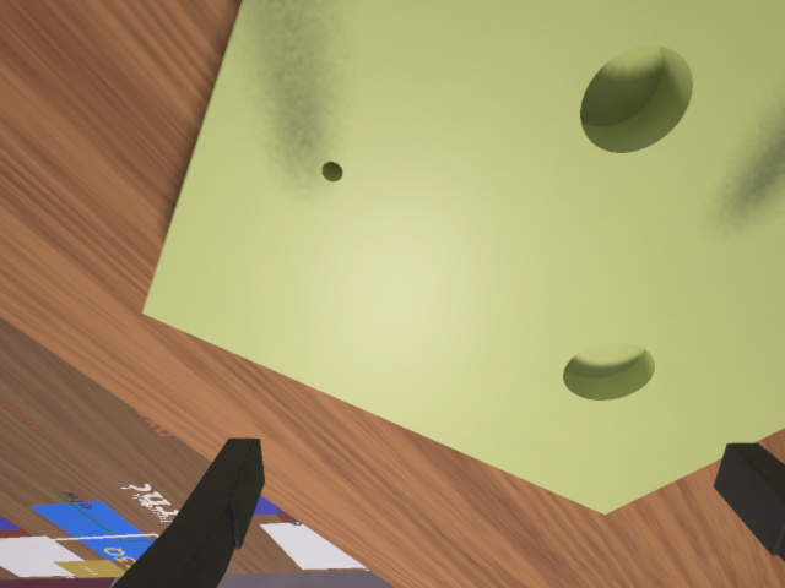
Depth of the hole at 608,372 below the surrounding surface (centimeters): 0.9
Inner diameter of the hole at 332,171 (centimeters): 0.5
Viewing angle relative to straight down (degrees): 39
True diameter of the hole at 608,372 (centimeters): 2.5
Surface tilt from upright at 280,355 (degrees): 90
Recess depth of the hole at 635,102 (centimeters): 1.5
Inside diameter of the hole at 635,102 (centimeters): 2.0
